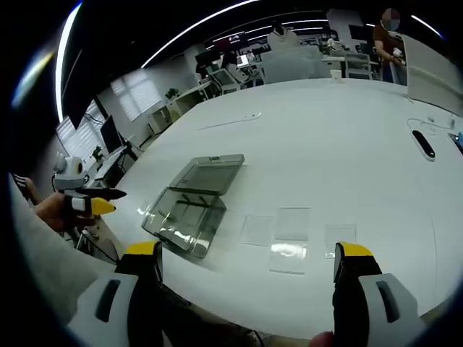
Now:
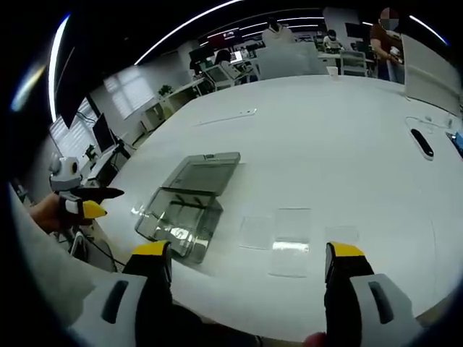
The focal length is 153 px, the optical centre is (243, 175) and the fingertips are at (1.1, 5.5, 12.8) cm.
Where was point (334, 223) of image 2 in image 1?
[334, 221]
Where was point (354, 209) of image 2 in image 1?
[354, 208]
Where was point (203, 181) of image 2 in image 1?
[208, 182]
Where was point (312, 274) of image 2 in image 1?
[311, 270]
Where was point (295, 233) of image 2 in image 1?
[295, 231]
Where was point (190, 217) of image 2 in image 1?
[195, 215]
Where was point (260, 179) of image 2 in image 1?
[262, 180]
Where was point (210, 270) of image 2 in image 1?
[212, 265]
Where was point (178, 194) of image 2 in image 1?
[184, 194]
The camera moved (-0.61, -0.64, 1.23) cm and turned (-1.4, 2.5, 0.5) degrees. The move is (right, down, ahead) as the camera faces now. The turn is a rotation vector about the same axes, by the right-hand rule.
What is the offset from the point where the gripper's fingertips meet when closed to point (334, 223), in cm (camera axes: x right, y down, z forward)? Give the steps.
Same point in image 1: (334, 221)
Lens distortion: too large to triangulate
Depth: about 19.0 cm
Right of the camera: about 13.6 cm
Down from the camera: about 7.1 cm
From the fingertips = (right, down, depth) - fingertips = (13.6, 7.1, 19.0) - (1.1, 5.5, 12.8) = (12.5, 1.6, 6.2) cm
Would the fingertips close on that exact spot? no
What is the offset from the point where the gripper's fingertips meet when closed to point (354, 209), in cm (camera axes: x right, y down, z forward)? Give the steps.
Same point in image 1: (354, 208)
Lens distortion: too large to triangulate
Depth: about 19.0 cm
Right of the camera: about 17.6 cm
Down from the camera: about 5.3 cm
From the fingertips = (right, down, depth) - fingertips = (17.6, 5.3, 19.0) - (1.1, 5.5, 12.8) = (16.5, -0.2, 6.2) cm
Would the fingertips close on that exact spot? no
